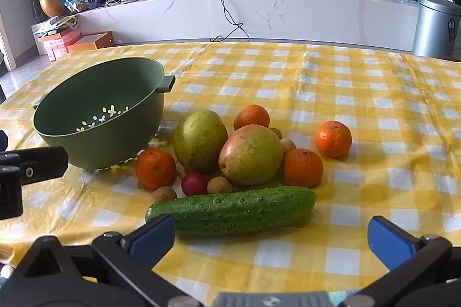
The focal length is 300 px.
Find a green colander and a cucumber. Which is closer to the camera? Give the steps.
Green colander: pixel (78, 114), depth ~ 40.3 cm
Cucumber: pixel (257, 209), depth ~ 26.1 cm
Comparison: 26.1 < 40.3
Answer: cucumber
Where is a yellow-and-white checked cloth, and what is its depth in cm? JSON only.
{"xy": [444, 157], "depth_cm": 35.1}
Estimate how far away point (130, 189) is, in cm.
32.0
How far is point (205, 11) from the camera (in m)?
1.73
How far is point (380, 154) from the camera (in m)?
0.36
